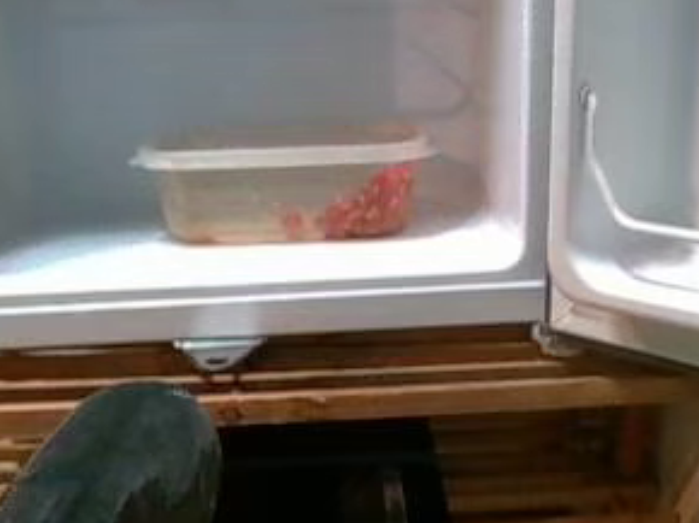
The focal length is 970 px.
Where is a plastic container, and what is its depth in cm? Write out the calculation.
Location: (341, 181)
Opposite edges: (159, 192), (414, 180)
Apparent size = sqrt((414 - 159)**2 + (192 - 180)**2) = 255 px
Real size ~ 15.2 cm
Depth = focal length * real size / apparent size = 970 * 15.2 / 255 = 57.8 cm
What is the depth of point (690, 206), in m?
0.388
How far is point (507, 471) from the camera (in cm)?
72.5
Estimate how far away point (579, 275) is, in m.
0.372
